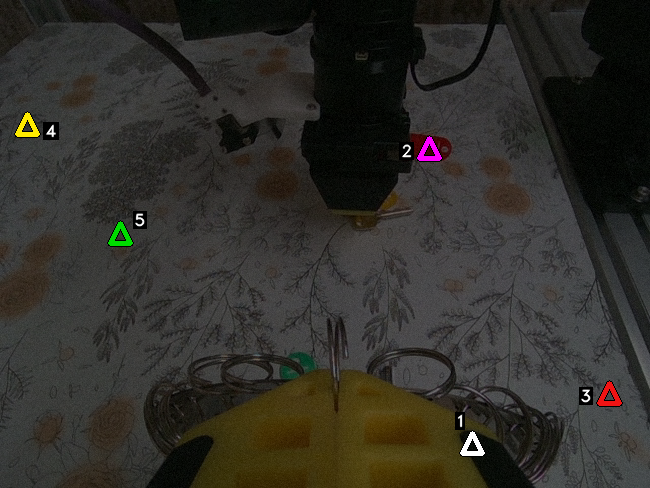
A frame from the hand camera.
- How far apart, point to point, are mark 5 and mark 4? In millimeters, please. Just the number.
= 236
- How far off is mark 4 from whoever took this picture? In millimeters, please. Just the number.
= 446
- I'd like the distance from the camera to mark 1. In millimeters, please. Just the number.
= 61
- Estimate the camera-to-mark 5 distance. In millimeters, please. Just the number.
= 334
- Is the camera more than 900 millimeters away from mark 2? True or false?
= false
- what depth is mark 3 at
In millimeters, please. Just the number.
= 235
